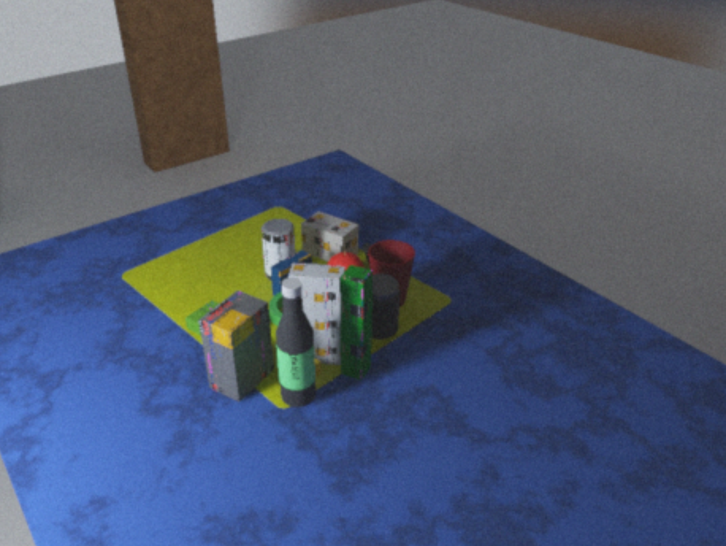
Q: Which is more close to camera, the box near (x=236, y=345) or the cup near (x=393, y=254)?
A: The box
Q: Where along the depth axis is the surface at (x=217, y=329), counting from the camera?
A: Around 1.07 metres
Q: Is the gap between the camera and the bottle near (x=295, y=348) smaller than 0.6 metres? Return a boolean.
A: False
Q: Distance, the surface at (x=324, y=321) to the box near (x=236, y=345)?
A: Around 0.16 metres
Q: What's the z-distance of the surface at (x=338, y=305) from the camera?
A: Around 1.14 metres
